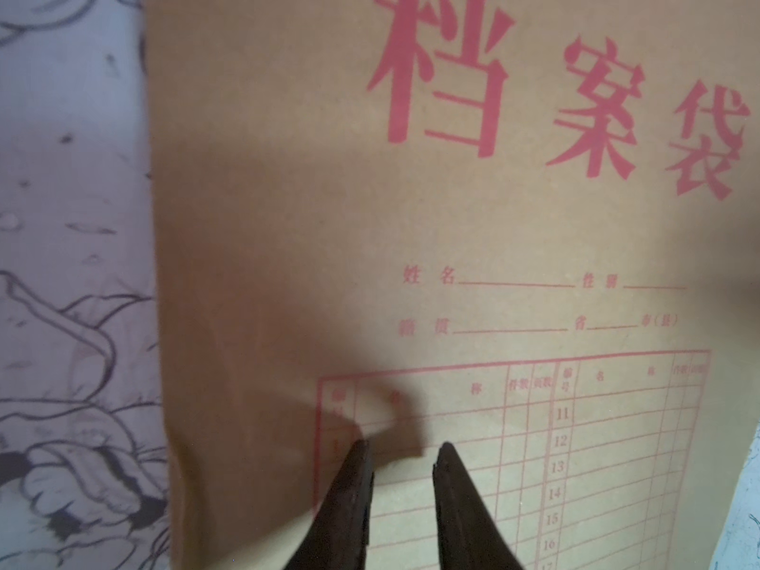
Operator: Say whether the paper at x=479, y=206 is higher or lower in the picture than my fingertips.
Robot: The paper at x=479, y=206 is higher in the picture.
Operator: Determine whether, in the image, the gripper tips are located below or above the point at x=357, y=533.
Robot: The gripper tips appear above the point at x=357, y=533 in the image.
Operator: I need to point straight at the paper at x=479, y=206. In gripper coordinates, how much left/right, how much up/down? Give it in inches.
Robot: Move the gripper 0.8 inches right and 2.5 inches up.
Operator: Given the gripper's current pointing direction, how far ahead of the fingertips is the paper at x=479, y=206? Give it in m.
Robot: Roughly 0.029 meters.
